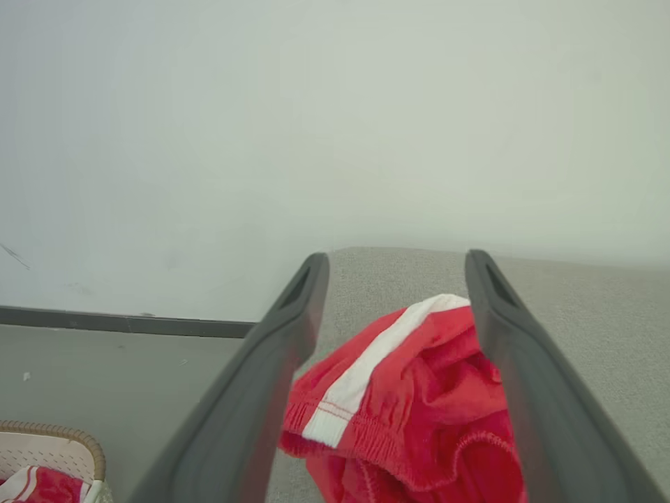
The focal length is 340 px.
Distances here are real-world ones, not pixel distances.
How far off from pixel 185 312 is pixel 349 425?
2.188 feet

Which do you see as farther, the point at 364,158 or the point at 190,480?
the point at 364,158

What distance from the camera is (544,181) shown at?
47.1cm

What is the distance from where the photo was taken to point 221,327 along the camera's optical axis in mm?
709

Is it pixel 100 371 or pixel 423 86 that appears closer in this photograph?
pixel 423 86

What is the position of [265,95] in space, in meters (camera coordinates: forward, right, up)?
(0.446, -0.086, 0.195)

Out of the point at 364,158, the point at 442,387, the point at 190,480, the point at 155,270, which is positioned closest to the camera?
the point at 190,480

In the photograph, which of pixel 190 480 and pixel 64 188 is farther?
pixel 64 188

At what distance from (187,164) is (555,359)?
0.545 m

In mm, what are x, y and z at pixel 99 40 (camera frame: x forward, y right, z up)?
(426, -275, 247)

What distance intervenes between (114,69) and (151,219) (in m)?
0.229

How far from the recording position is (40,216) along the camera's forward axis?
24.26 inches

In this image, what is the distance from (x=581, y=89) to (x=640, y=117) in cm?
9.6

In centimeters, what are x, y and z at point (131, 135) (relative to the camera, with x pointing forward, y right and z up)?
(50.3, -27.6, 15.8)

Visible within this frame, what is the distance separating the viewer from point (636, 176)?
0.446 m

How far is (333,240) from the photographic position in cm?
58.8

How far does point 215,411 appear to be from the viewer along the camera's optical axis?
0.211 ft

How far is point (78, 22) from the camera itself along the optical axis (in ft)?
1.365

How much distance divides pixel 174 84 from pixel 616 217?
661 mm

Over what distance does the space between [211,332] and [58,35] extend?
497mm

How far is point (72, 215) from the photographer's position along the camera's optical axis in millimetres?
609

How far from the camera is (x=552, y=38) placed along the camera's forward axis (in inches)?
14.07

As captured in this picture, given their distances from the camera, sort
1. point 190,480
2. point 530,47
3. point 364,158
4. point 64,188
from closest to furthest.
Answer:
point 190,480 → point 530,47 → point 364,158 → point 64,188
